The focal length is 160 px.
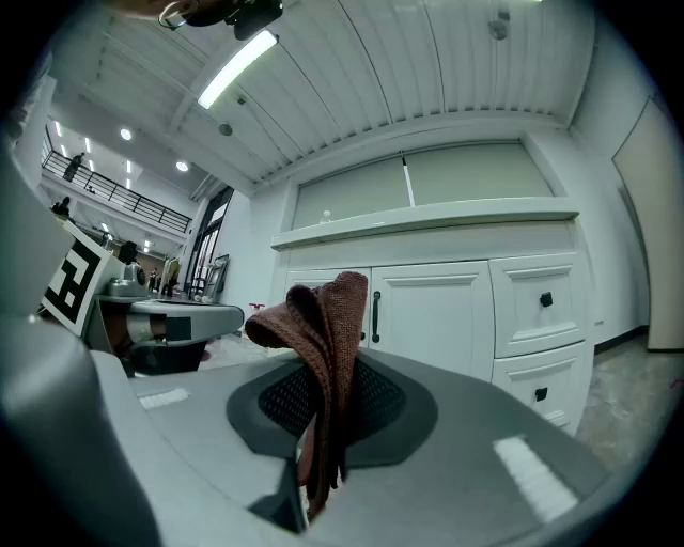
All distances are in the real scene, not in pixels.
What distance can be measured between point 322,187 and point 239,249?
6.131 ft

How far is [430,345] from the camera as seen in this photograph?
0.322m

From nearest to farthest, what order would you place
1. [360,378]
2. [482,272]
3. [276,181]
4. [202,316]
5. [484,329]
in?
[360,378], [202,316], [484,329], [482,272], [276,181]

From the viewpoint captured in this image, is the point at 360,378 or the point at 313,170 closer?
the point at 360,378

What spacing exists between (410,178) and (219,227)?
4.630m

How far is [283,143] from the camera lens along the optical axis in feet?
6.821

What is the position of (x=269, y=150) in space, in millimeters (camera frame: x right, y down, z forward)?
(-1184, -1962, 2190)

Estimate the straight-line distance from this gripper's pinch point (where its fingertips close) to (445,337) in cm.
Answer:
33.3

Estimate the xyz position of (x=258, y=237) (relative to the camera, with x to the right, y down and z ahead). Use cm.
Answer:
(-139.8, -52.0, 250.9)

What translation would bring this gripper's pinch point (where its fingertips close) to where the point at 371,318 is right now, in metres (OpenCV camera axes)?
(0.082, 0.074, 0.289)

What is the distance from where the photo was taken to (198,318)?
11.4cm

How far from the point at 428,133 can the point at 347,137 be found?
1112 mm

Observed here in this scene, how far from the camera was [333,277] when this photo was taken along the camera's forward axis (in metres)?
0.471

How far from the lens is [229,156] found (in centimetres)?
219.6

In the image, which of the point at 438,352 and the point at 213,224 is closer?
the point at 438,352

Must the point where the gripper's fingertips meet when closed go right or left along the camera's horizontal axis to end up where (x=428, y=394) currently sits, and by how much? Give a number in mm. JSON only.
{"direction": "right", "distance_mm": 40}

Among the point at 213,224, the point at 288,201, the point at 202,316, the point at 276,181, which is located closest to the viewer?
the point at 202,316

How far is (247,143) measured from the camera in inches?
78.97

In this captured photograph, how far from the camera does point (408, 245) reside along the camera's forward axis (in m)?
0.401

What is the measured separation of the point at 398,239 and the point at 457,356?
320 mm

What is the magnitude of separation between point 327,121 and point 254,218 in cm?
204.2

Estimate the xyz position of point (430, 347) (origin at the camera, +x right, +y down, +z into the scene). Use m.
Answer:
(0.202, 0.181, 0.321)

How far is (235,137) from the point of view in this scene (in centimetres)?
184.8

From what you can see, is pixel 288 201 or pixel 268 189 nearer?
pixel 288 201

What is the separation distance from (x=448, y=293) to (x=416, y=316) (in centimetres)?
9.4

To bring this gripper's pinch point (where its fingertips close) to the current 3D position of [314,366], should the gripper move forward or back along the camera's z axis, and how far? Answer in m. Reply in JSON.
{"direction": "back", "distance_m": 0.030}

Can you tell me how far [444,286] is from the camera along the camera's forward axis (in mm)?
343
